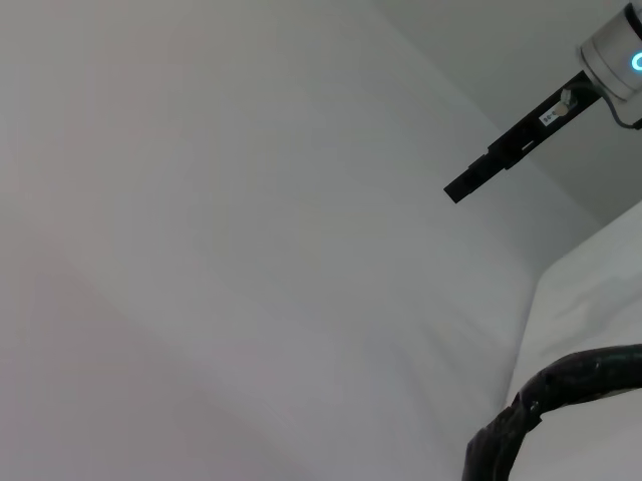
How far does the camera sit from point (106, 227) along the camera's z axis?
43.6 cm

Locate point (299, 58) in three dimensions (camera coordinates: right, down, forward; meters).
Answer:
(-0.018, -0.221, 0.732)

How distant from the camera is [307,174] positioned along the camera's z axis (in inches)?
24.55

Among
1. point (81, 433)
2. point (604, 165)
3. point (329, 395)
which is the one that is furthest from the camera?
point (604, 165)

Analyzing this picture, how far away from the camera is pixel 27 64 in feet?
1.538

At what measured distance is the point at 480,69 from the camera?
2.997ft

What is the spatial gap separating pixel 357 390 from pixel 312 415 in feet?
0.195

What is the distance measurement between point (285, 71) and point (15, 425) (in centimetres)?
48.6

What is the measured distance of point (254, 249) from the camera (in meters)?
0.519

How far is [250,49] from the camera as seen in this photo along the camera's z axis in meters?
0.675

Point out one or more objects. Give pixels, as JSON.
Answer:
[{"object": "silver-white housing", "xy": [617, 45]}, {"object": "handle", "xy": [542, 406]}]

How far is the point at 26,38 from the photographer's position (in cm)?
48.3

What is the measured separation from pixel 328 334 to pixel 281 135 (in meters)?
0.222

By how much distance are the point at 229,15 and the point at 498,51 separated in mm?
421

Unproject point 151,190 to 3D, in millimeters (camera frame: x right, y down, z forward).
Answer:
(-127, -41, 481)

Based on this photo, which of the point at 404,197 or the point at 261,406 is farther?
the point at 404,197

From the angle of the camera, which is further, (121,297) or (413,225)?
(413,225)

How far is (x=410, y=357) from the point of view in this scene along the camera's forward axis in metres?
0.576
